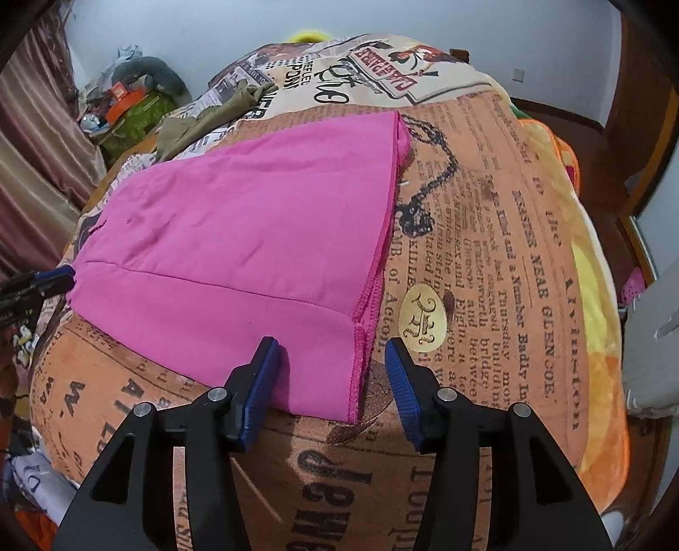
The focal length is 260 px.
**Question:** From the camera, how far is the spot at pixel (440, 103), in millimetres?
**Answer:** The camera is 279 mm from the spot at pixel (440, 103).

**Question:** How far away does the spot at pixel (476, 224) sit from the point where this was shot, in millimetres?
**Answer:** Close to 180 mm.

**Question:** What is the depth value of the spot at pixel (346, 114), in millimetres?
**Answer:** Somewhere near 304 mm.

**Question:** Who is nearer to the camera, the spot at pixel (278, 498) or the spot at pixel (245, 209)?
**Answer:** The spot at pixel (278, 498) is in front.

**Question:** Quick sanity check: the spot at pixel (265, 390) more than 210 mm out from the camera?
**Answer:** Nope

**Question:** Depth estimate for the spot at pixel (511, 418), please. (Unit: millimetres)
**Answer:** Depth: 60 mm.

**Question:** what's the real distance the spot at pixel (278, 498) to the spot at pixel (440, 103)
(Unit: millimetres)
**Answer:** Straight line: 427 mm.

